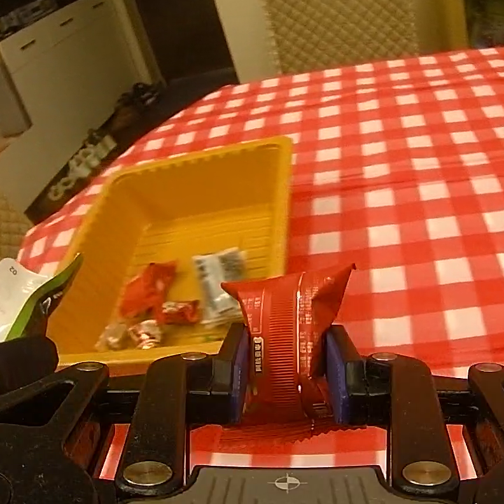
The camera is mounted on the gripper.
Image-space vertical direction needed to move the red snack packet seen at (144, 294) onto the orange plastic tray seen at (190, 205): up or down?
=> Up.
Which way, right or left, should the red snack packet be shifted to be centred horizontally in the image?
=> Right.
